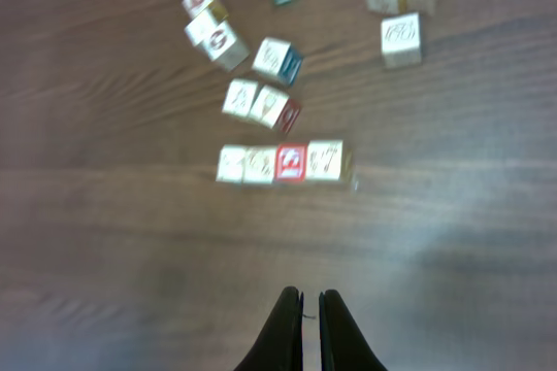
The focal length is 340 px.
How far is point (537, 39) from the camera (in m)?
0.26
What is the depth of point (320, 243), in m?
0.30
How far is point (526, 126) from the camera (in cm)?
25.6
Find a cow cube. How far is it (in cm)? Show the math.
Pixel: (276, 65)
Endpoints: (258, 52), (299, 69)
Size in pixels = sqrt((299 - 258)^2 + (69 - 52)^2) = 44 px
Actual size ≈ 4.2 cm
Depth = focal length * actual size / size in pixels = 340 * 4.2 / 44 = 32.5 cm
